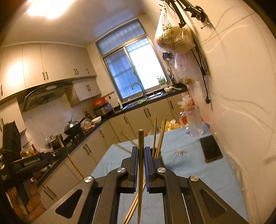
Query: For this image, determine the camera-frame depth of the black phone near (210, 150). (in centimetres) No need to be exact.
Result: That's 36 centimetres.
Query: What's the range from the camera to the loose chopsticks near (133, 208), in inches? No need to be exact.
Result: 11 inches, roughly.
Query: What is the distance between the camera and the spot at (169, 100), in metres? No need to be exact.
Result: Around 1.50 metres.
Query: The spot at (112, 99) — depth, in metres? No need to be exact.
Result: 2.27 metres or so.
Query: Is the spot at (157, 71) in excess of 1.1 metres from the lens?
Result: yep
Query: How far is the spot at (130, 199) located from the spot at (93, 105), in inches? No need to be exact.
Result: Straight line: 88 inches.
